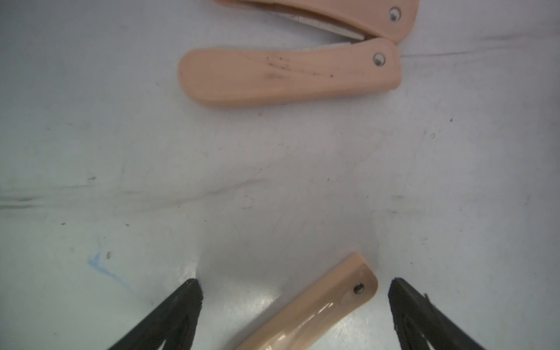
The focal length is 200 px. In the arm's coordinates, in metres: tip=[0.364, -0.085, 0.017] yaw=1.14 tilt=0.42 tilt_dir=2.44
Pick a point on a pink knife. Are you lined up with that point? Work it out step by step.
Pink knife: at (318, 308)
Where the gripper would land: (289, 282)
Error right in the picture ≈ 0.014 m
Error up in the picture ≈ -0.011 m
Picture right, in the arm's axes = (cos(yaw), sin(yaw)) = (cos(1.14), sin(1.14)) = (0.418, 0.909)
Picture up, in the arm's axes = (-sin(yaw), cos(yaw)) = (-0.909, 0.418)
Move = error right × picture right + error up × picture up = 0.014 × (0.418, 0.909) + (-0.011) × (-0.909, 0.418) = (0.016, 0.008) m
New position = tip + move = (0.364, -0.085) + (0.016, 0.008) = (0.380, -0.077) m
Distance to move = √(0.016² + 0.008²) = 0.018 m
Lined up (within 0.02 m)? 0.018 < 0.02, so yes
